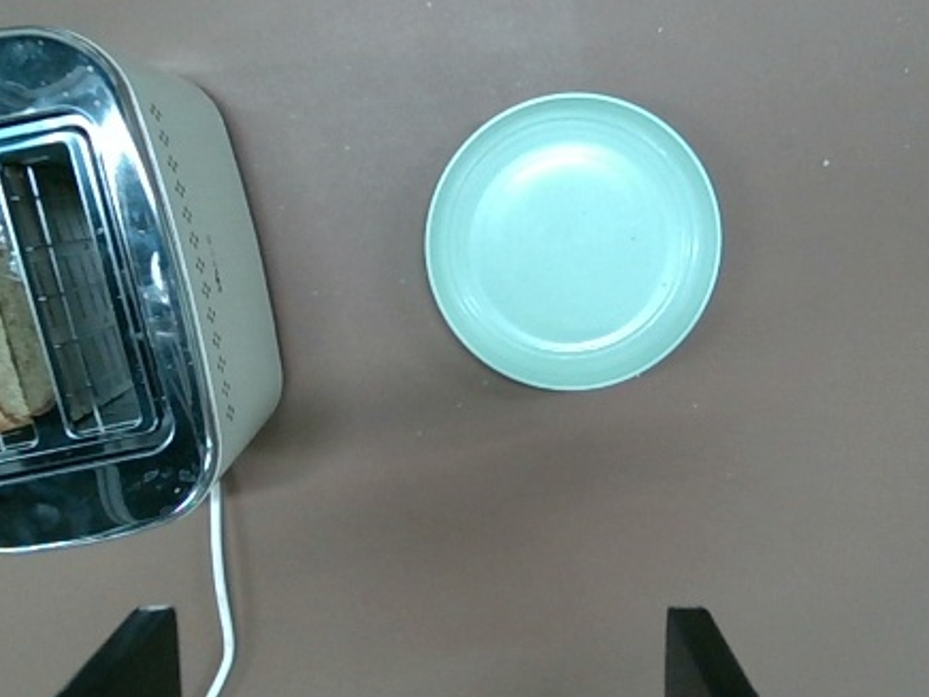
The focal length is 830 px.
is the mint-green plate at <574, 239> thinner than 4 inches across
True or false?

False.

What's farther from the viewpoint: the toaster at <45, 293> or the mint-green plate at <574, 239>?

The mint-green plate.

